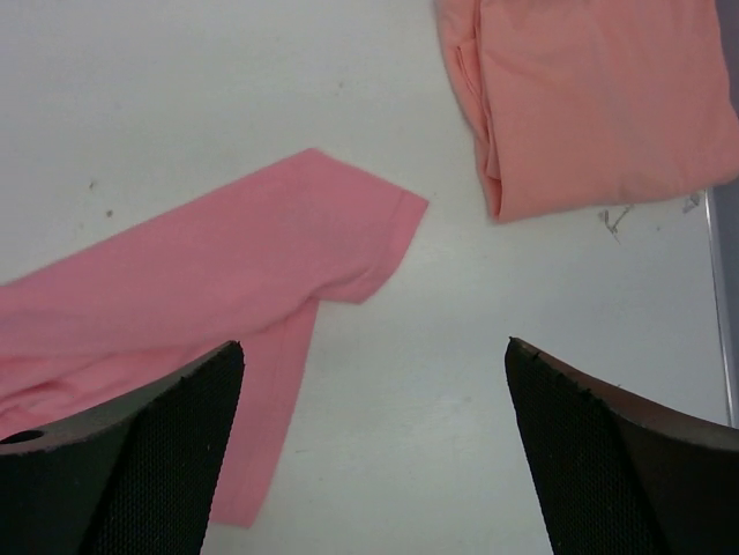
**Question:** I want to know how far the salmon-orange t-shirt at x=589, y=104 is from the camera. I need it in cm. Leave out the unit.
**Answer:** 37.8

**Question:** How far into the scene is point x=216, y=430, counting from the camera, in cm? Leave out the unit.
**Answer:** 12.1

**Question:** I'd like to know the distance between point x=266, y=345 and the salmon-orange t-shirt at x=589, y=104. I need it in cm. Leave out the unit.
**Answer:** 33.9

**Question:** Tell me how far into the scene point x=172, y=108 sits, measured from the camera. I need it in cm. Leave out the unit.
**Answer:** 37.4

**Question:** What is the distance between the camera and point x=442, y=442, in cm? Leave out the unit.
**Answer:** 39.9

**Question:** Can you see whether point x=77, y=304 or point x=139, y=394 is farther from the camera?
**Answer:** point x=77, y=304

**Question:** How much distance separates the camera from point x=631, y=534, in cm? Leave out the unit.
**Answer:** 7.6

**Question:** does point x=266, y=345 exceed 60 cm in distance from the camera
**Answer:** nope

